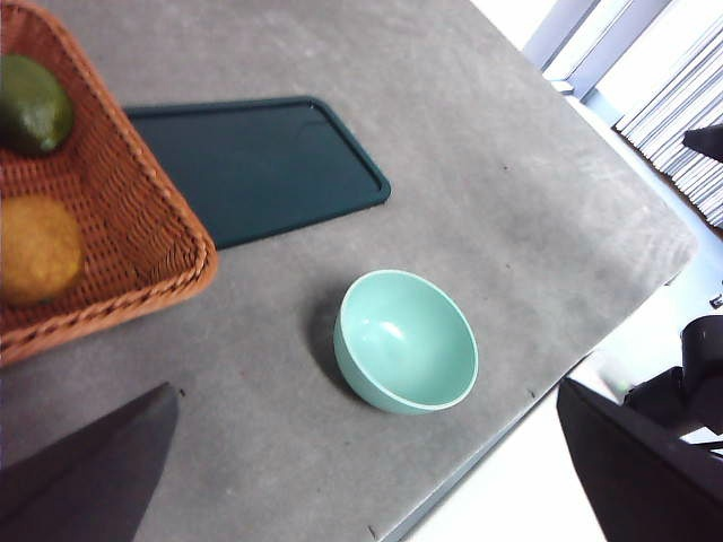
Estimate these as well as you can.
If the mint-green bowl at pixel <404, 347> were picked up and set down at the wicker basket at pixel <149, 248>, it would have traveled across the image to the left.
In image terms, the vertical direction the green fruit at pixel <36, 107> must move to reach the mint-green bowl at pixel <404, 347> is down.
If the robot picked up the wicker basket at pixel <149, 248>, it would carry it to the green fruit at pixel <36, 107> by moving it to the left in the frame.
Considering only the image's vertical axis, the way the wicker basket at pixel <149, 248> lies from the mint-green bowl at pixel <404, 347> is up.
